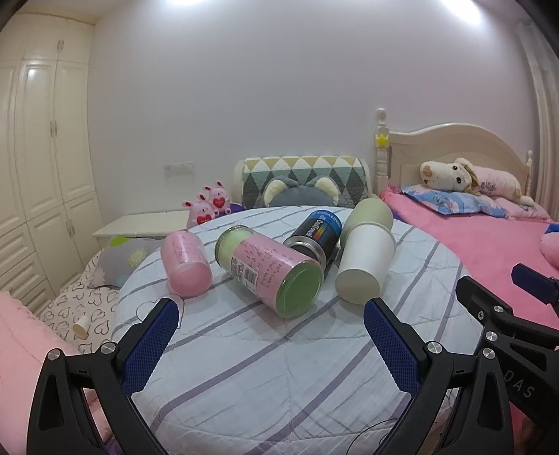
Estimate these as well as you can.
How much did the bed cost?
Can't tell from the photo.
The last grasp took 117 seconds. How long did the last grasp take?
The last grasp took 117 seconds.
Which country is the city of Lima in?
Peru.
How much more distant than the pink cup at (185, 263) is the spot at (432, 78)? Use mm.
approximately 730 millimeters
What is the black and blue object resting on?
It is on the striped table.
Of the striped cloth at (274, 378) and the white paper cup at (366, 263), is the latter farther from the camera? (Y/N)
Y
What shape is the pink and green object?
It is shaped like a cylinder.
